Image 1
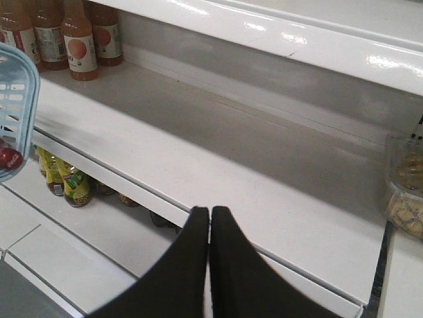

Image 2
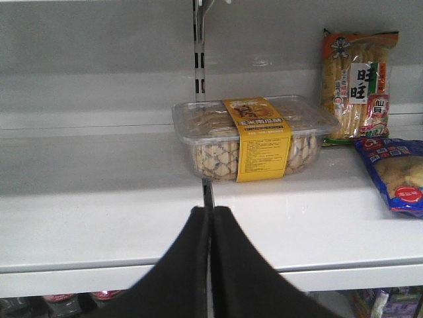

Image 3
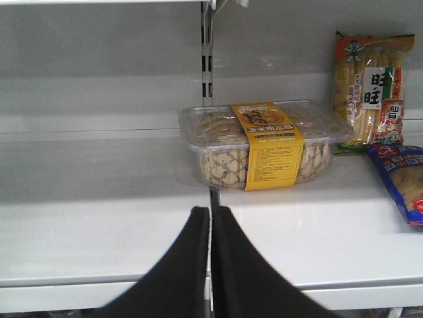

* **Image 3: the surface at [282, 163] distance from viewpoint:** 0.45 metres
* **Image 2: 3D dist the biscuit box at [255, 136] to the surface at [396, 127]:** 0.39 metres
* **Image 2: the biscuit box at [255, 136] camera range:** 0.45 metres
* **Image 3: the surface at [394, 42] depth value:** 0.55 metres
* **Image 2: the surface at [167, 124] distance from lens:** 0.66 metres
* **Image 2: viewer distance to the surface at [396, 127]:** 0.67 metres
